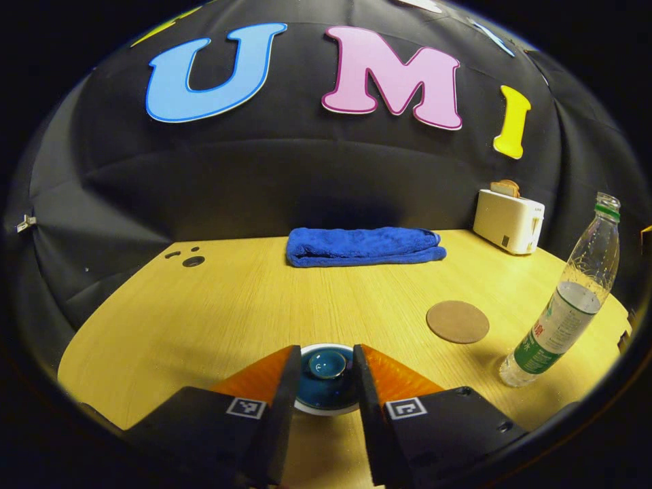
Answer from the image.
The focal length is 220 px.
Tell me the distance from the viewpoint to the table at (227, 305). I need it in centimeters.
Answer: 30.6 cm
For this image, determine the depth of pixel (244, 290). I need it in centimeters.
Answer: 35.3 cm
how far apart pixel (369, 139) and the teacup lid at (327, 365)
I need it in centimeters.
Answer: 48.2 cm
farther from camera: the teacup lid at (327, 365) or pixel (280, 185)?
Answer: pixel (280, 185)
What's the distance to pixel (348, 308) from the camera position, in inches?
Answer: 12.1 in
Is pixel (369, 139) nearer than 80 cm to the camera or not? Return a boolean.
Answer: true
